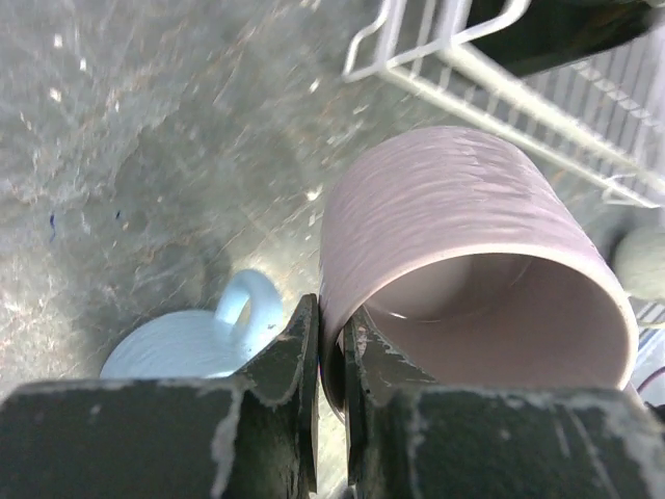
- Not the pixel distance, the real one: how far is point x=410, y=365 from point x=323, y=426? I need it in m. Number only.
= 0.279
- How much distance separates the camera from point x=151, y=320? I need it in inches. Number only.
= 9.6
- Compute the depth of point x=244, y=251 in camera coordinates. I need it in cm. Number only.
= 27.5
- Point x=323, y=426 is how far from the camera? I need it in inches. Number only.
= 13.1
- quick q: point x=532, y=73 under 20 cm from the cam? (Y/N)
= N
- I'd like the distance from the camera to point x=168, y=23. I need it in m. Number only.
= 0.229
